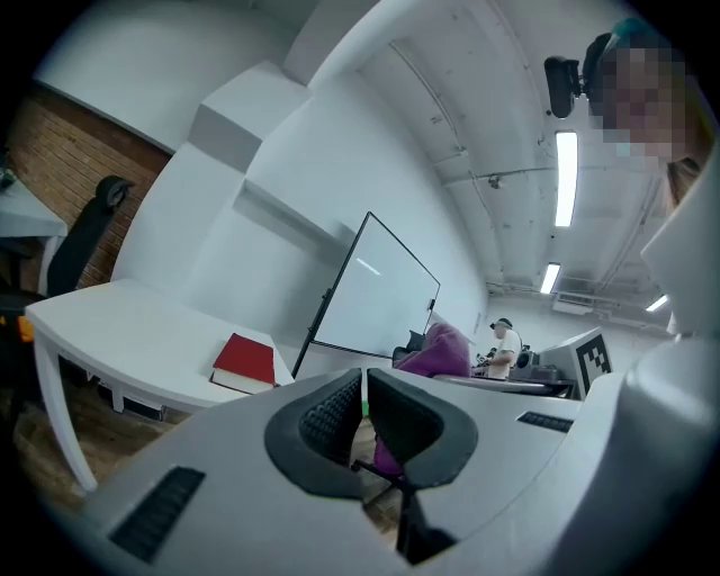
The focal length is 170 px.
Input: What's the range from the camera to the spot at pixel (234,323)? Tell me briefly.
Output: Close to 89.5 centimeters.
Input: Depth estimate for the spot at pixel (356,291), please. Tell me briefly.
Output: Maybe 106.3 centimeters.
Input: Guess how far the spot at pixel (325,199) is from the lens. Tell me briefly.
Output: That's 101.4 centimeters.
Input: depth from camera for the spot at pixel (353,397)
Tell me briefly.
Output: Around 8.8 centimeters.
Input: If I'm looking through this camera, how far away is the spot at pixel (390,234)? Tell me briefly.
Output: About 120.1 centimeters.
